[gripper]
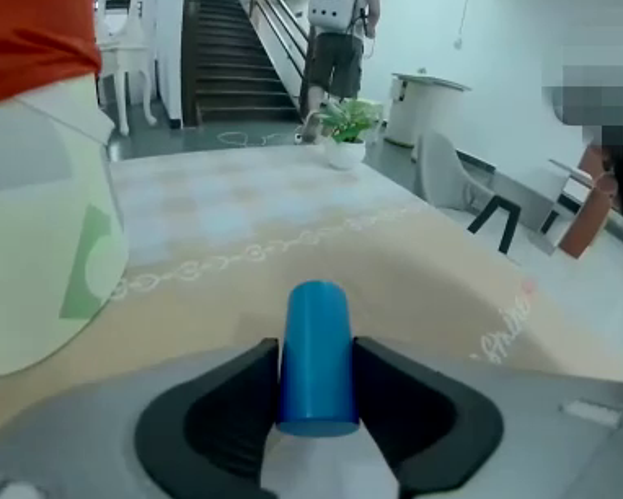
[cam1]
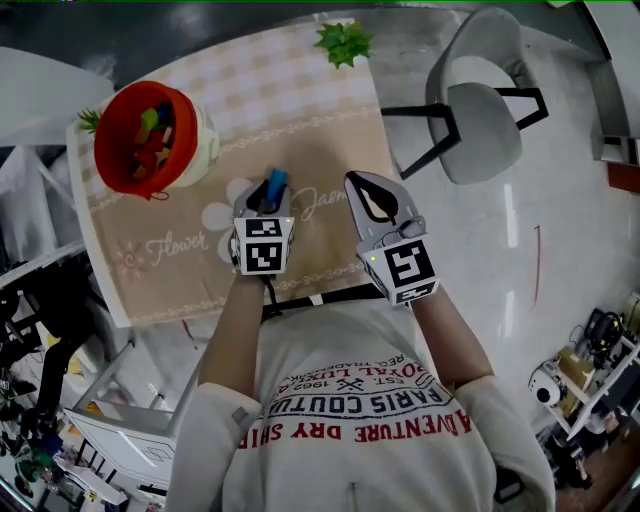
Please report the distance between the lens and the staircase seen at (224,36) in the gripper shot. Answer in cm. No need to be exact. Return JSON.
{"answer_cm": 263}
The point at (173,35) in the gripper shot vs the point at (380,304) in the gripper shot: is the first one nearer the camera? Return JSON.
{"answer": false}
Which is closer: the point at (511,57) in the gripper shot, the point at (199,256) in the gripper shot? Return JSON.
{"answer": "point at (199,256) in the gripper shot"}
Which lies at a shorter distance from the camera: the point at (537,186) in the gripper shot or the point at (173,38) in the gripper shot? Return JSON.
{"answer": "point at (173,38) in the gripper shot"}
